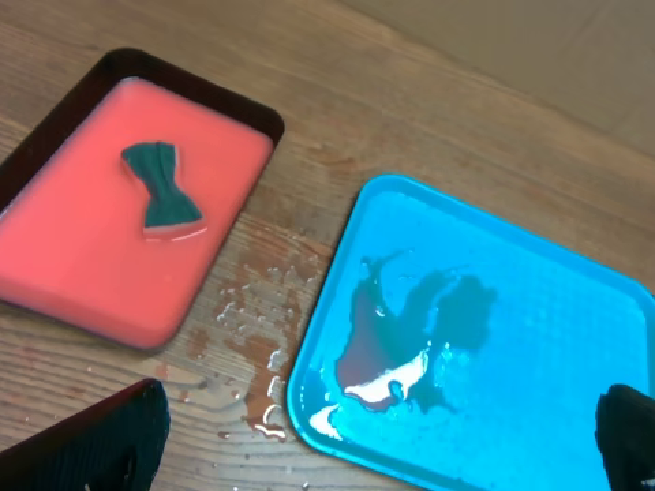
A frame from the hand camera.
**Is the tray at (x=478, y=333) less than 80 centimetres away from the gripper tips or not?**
yes

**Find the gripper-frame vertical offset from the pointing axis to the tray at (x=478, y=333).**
21.8 centimetres down

